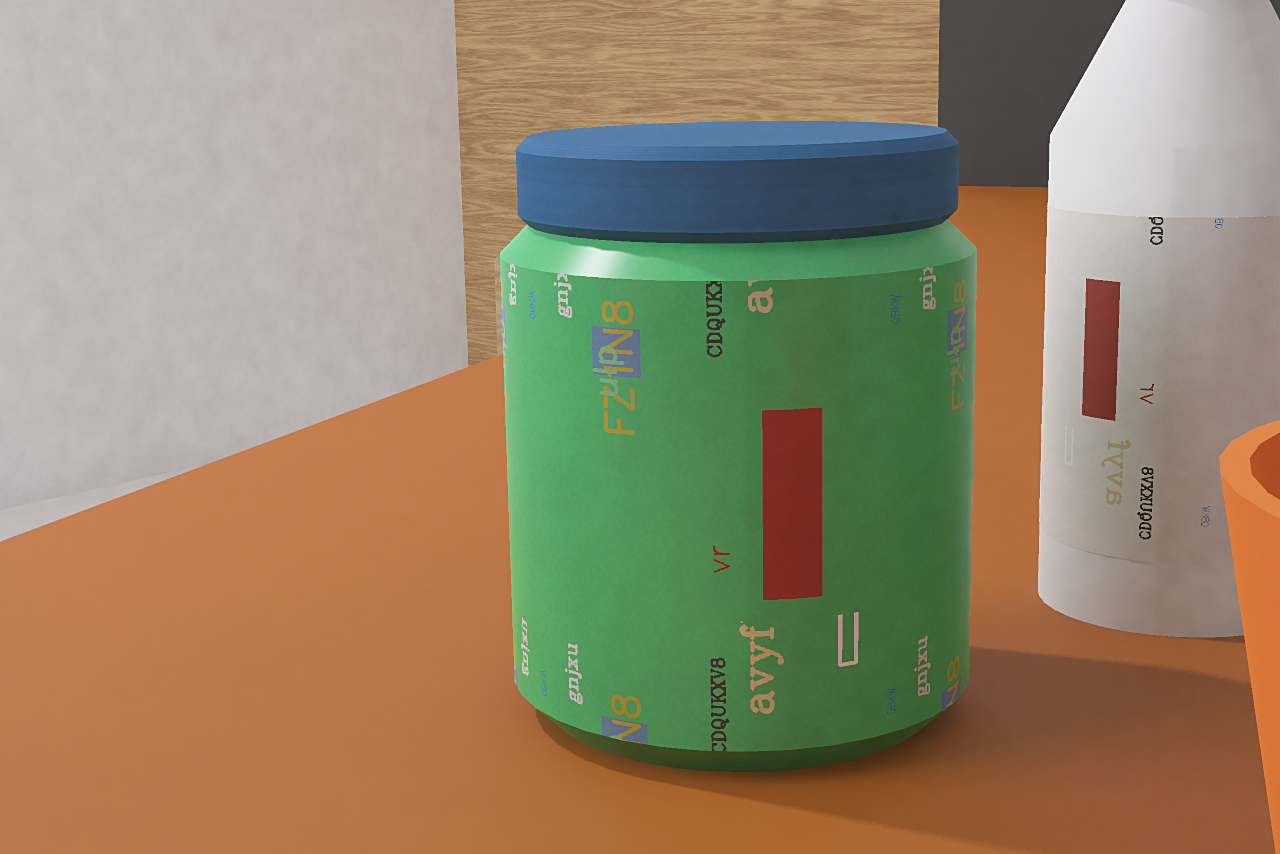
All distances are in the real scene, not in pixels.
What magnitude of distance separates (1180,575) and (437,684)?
5.76 inches

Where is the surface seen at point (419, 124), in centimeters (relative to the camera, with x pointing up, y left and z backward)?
(70.5, 51.4, -438.9)

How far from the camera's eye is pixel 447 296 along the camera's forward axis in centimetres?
452.4

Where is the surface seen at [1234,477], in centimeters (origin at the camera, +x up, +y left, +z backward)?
(-0.5, -6.0, -18.8)

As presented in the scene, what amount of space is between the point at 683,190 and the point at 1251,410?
13.8 centimetres

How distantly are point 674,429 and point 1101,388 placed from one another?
0.116 metres

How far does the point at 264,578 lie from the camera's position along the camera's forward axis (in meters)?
0.424

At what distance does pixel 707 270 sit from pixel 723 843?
3.42 inches

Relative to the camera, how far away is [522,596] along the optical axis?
32.4 cm

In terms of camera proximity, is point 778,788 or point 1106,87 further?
point 1106,87

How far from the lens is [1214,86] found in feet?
1.164

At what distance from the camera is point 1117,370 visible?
0.367 m

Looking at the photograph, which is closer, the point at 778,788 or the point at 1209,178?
the point at 778,788

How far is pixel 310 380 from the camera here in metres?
4.240

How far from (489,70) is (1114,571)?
412.3 centimetres

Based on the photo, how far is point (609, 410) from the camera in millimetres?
297

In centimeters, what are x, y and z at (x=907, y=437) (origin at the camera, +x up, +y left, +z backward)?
(-0.2, -4.3, -30.1)

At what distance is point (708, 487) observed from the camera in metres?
0.294

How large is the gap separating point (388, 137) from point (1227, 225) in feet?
13.373

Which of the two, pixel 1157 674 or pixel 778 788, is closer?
pixel 778 788

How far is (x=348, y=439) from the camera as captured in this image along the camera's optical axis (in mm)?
565
